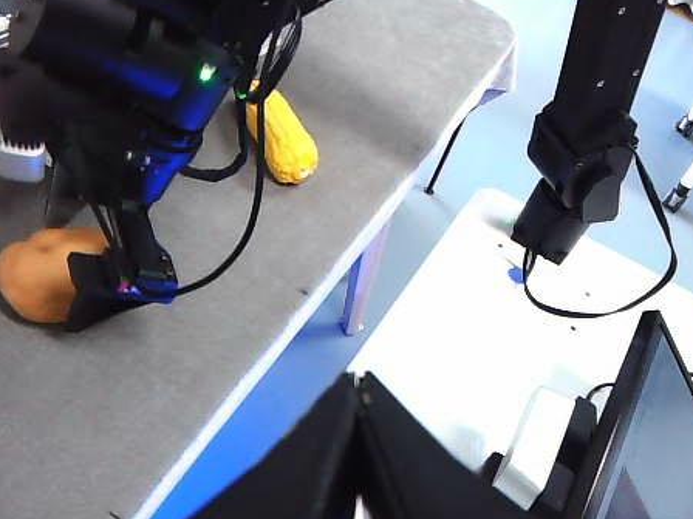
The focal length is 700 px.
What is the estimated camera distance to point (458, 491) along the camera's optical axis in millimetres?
86

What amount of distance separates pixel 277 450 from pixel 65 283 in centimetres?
41.3

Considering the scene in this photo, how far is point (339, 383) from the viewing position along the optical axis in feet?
0.400

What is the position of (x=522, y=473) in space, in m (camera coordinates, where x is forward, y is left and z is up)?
(0.378, -0.094, -0.115)

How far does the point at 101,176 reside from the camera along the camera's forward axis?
0.405 metres

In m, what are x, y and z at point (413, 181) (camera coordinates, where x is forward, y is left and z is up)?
(0.715, -0.069, 0.080)

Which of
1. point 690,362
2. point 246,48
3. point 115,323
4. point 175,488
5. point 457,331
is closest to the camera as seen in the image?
point 246,48

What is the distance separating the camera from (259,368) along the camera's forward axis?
0.526 m

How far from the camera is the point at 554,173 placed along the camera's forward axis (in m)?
0.589

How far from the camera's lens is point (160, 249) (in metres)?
0.452

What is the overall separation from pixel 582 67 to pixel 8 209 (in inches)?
17.74

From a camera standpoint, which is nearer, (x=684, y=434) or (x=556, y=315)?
(x=684, y=434)

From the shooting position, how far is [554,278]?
650 mm

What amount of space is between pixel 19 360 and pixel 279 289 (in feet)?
0.633

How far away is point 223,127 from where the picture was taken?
26.63 inches

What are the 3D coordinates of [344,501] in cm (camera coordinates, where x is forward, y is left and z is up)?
(10.5, 0.0, -3.6)

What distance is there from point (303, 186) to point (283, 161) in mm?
37

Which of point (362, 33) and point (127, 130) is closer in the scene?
point (127, 130)

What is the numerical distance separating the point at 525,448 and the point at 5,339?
1.132 feet

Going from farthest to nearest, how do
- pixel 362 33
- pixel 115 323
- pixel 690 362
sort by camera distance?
pixel 362 33 → pixel 690 362 → pixel 115 323

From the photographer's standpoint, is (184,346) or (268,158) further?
(268,158)

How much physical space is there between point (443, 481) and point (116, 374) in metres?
0.433

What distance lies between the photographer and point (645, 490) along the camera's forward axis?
417mm
